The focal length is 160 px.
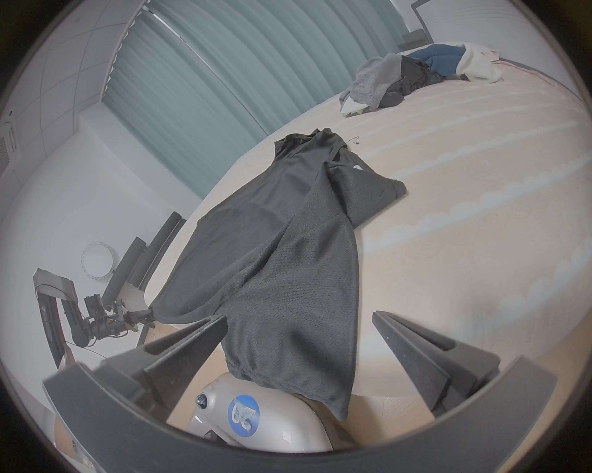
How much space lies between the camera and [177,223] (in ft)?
6.562

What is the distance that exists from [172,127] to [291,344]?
2.559 meters

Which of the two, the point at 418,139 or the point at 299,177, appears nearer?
the point at 418,139

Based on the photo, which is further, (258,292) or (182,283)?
(182,283)

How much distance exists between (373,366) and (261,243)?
0.184 metres

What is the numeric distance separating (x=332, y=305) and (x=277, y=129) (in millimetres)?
1834

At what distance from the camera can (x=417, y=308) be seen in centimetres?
7.8

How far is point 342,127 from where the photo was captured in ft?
1.089

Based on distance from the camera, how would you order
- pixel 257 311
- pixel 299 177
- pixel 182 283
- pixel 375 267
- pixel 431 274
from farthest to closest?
pixel 182 283
pixel 299 177
pixel 257 311
pixel 375 267
pixel 431 274

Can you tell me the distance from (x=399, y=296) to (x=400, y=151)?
0.602ft

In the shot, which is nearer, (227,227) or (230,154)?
(227,227)

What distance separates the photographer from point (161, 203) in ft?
6.202

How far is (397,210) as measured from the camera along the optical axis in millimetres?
126

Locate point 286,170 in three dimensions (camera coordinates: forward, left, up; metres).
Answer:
(0.328, 0.019, 0.142)

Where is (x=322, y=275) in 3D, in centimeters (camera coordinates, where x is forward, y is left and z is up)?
(12.8, -2.2, -3.1)

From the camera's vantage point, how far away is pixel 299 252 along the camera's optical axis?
0.475 ft

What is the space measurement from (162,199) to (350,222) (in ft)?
8.916

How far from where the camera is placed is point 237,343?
0.135 metres

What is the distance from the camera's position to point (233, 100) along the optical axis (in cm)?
129.0

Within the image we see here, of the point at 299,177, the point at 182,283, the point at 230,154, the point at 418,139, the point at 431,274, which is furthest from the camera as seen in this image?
the point at 230,154

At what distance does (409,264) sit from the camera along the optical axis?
3.78 inches

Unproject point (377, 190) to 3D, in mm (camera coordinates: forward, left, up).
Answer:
(136, -77, 44)

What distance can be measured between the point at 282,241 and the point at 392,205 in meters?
0.110
